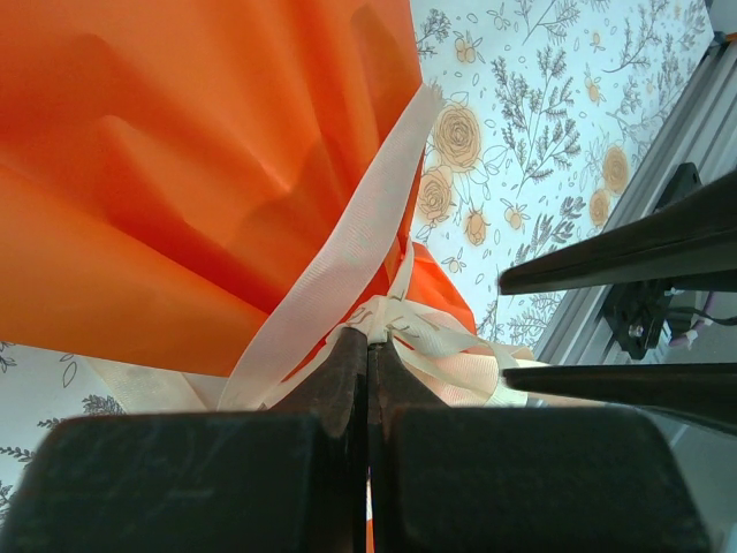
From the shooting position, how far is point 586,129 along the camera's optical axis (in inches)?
13.52

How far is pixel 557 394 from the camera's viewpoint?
0.348ft

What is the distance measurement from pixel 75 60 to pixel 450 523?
0.483ft

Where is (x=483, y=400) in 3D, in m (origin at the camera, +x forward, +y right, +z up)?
(0.135, 0.036, -0.037)

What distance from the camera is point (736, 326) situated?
0.501 metres

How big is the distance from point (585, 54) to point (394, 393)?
35.7 cm

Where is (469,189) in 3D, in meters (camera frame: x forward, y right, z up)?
(0.275, 0.064, 0.054)

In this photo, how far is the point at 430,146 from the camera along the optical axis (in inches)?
10.09

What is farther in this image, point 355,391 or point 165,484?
point 355,391

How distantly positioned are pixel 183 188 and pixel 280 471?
0.129 meters

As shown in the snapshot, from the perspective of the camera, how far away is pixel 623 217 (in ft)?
1.241

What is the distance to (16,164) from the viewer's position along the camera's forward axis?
0.124 m

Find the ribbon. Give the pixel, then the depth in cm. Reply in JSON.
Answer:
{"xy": [357, 252], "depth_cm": 14.3}

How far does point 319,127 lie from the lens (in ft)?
0.510

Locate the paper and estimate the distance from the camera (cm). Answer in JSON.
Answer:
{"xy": [172, 150], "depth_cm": 14.0}

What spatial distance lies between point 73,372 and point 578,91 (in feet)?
1.191

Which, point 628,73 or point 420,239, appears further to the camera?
point 628,73

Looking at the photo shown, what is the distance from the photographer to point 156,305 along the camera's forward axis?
0.376 ft
